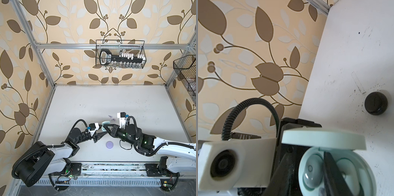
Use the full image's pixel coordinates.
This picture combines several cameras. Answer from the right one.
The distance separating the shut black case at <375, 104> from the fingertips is 23cm.
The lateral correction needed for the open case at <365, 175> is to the right.
